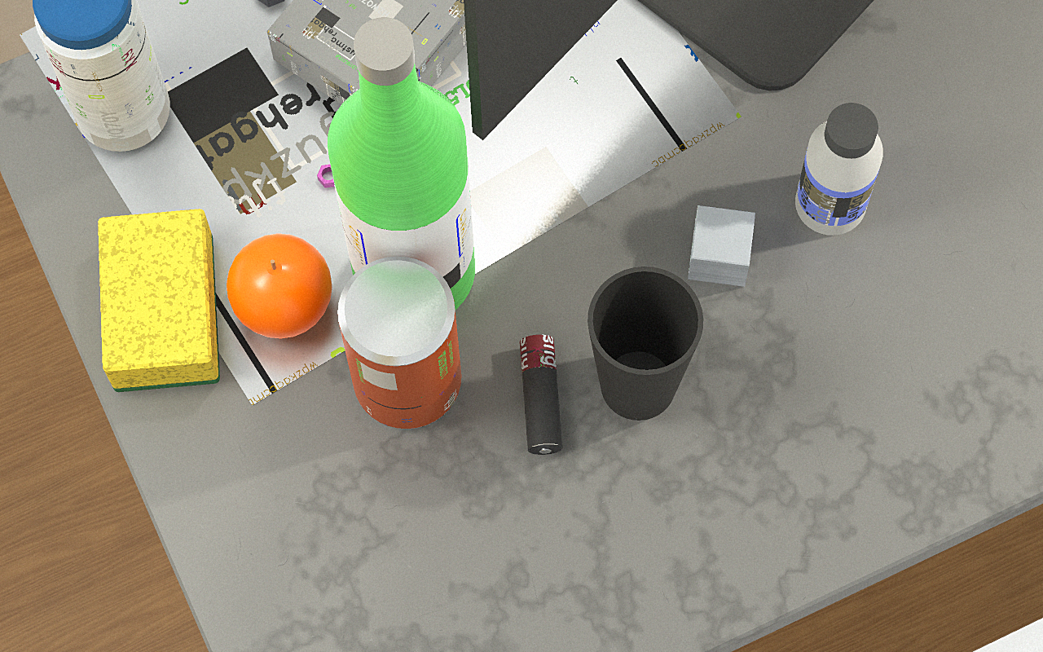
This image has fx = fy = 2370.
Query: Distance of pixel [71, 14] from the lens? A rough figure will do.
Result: 136 centimetres
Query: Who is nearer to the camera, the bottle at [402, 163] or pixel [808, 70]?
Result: the bottle at [402, 163]
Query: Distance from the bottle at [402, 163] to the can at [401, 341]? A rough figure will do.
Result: 11 centimetres
